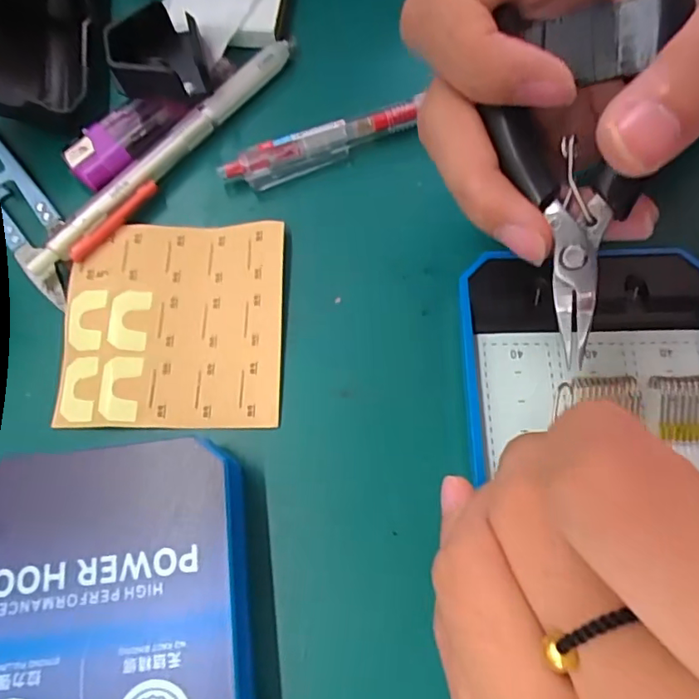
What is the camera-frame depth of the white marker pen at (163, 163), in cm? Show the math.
Edges: (29, 274), (290, 42)
Real span across the line of sight ≈ 13.8 cm
Span in the image = √((290 - 29)² + (274 - 42)²) = 349 px
Focal length ≈ 540 px
Distance = focal length × real span / span in the image = 540 × 13.8 / 349 = 21.4 cm
